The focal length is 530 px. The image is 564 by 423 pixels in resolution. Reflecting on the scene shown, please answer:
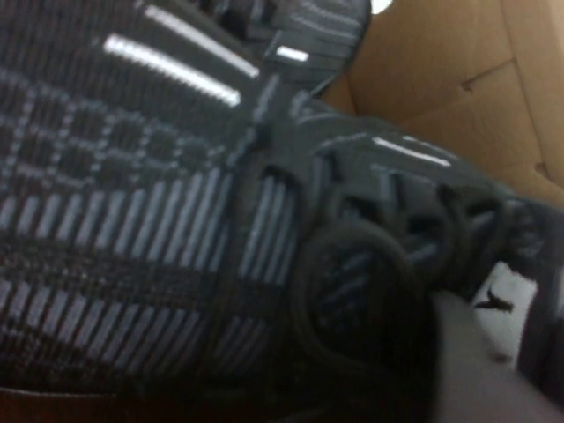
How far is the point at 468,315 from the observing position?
0.322 ft

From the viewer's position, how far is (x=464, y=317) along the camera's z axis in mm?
98

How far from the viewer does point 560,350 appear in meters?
0.086

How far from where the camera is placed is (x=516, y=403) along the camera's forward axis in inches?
2.76

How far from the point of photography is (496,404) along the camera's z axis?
70mm

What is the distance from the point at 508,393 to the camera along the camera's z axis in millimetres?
73
